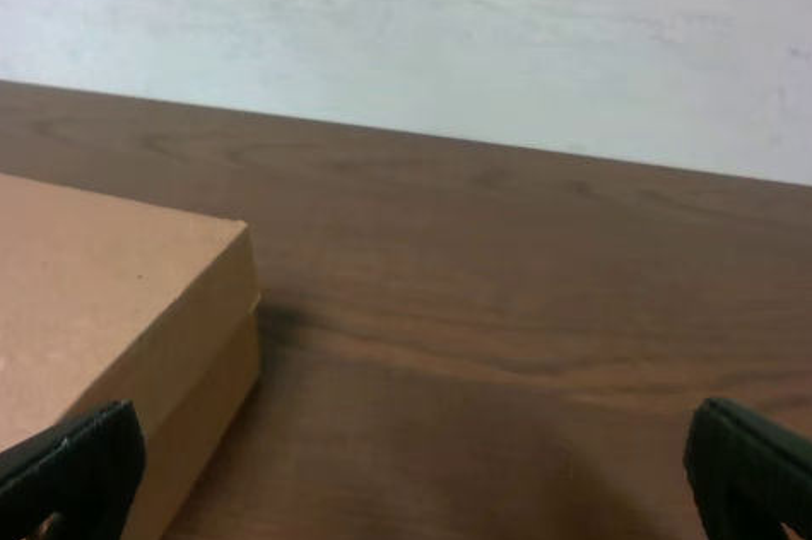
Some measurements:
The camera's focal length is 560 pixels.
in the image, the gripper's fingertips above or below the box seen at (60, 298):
below
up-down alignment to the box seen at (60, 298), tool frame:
down: 2.9 cm
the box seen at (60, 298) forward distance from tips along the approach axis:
9.6 cm
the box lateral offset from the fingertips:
left: 12.2 cm
